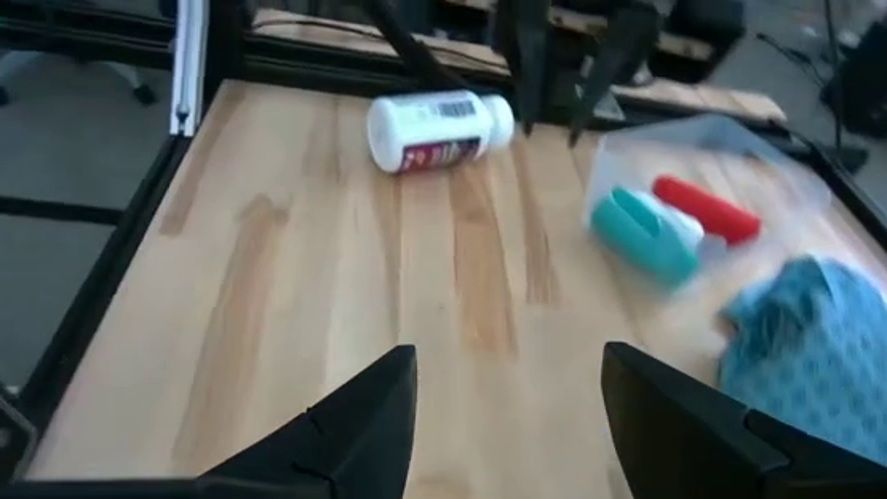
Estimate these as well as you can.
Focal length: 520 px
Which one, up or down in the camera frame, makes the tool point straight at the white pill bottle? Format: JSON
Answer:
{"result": "up"}
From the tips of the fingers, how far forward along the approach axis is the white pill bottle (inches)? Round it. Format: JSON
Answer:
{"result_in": 15}
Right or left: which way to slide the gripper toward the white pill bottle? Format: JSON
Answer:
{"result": "left"}
